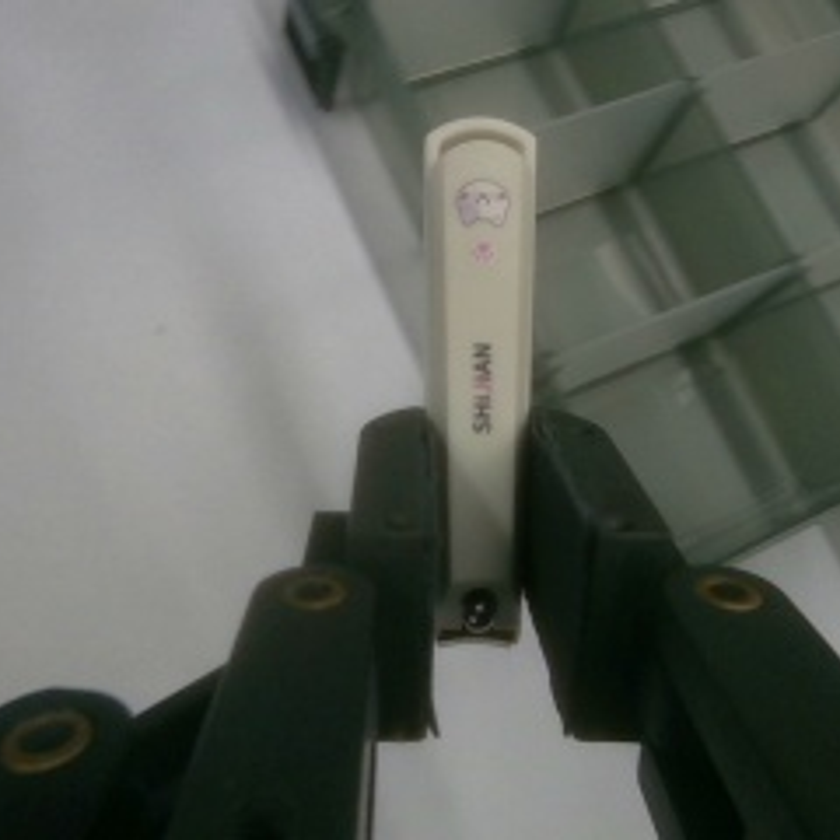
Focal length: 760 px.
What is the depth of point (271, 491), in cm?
17.8
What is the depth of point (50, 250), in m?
0.186
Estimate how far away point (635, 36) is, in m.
0.185
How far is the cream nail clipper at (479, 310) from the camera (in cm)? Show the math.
Actual span ≈ 6.1 cm
Opposite edges: (479, 117), (479, 638)
Apparent span = 638 − 117 = 521 px
Depth = focal length × actual span / apparent span = 760 × 6.1 / 521 = 8.9 cm
